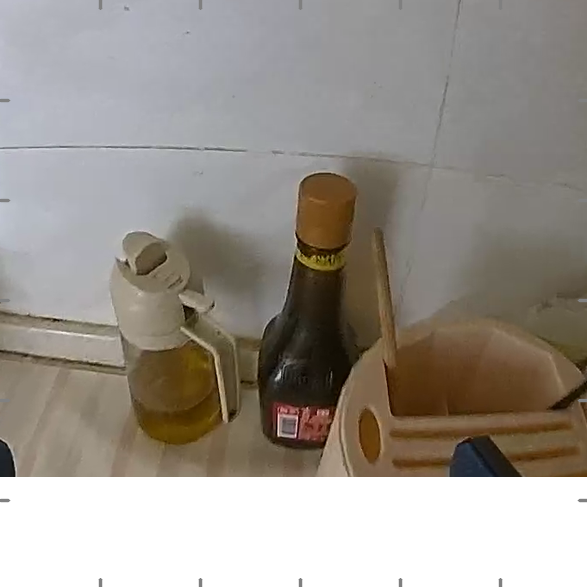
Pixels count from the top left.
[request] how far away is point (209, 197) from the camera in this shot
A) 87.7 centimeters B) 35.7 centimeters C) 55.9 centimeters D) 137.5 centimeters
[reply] B
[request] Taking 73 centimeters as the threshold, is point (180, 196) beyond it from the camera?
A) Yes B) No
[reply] B
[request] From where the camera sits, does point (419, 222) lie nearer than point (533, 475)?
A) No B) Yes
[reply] A
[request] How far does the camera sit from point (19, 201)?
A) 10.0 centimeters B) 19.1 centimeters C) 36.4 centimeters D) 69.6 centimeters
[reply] C
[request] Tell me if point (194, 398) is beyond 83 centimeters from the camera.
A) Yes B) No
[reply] B
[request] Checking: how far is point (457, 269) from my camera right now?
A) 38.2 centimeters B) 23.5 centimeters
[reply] A
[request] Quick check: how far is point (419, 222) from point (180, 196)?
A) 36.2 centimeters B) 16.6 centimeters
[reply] B
